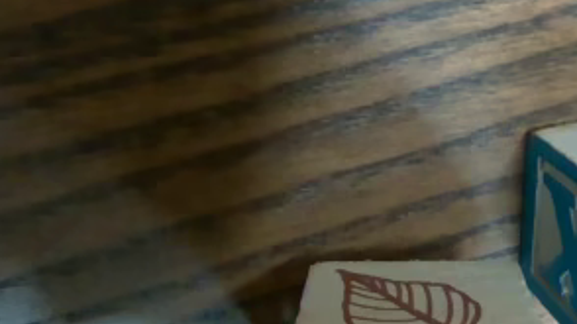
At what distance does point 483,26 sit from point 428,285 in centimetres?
3.9

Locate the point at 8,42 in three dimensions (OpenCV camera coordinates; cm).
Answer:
(-3.2, -1.4, 8.1)

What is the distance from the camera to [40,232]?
0.300ft

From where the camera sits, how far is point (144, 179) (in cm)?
9.1

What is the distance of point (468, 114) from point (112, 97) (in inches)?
1.97

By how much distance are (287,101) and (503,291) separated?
0.042 metres

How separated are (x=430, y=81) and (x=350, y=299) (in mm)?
34

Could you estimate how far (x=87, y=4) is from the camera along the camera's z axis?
0.081 metres

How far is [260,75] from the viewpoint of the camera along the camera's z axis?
8.8 cm

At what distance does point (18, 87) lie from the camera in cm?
8.3

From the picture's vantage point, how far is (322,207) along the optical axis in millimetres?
97

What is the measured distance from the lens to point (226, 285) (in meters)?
0.100

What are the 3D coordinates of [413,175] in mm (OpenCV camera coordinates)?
(19, 2, 98)

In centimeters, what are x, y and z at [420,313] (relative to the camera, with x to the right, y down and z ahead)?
(1.9, 2.1, 8.8)

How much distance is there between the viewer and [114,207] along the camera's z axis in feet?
0.301

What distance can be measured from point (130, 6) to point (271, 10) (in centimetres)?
1.7

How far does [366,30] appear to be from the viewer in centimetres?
8.7

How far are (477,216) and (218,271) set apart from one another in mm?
42
